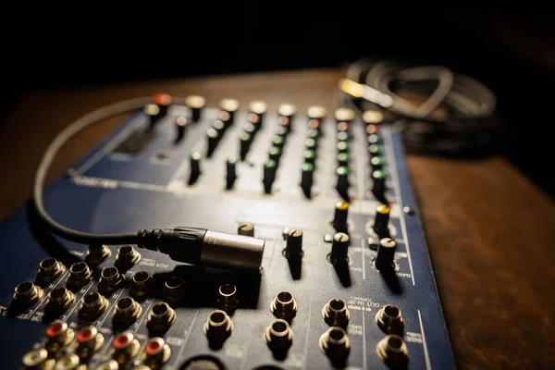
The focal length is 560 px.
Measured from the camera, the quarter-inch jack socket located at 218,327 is 266 millimetres away.
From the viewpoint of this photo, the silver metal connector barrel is 296 millimetres away.
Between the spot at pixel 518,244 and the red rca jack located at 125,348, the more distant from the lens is the spot at pixel 518,244.
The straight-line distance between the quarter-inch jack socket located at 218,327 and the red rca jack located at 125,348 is 43 millimetres.
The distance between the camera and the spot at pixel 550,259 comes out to 383 millimetres.
